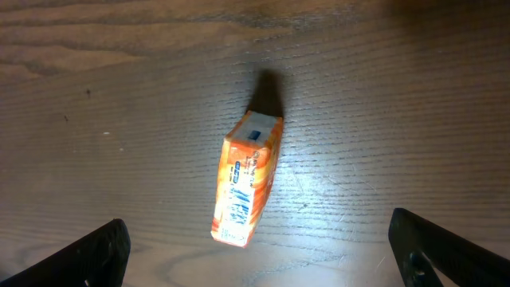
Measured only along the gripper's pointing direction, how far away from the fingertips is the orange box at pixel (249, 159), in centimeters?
4.8 cm from the fingertips.

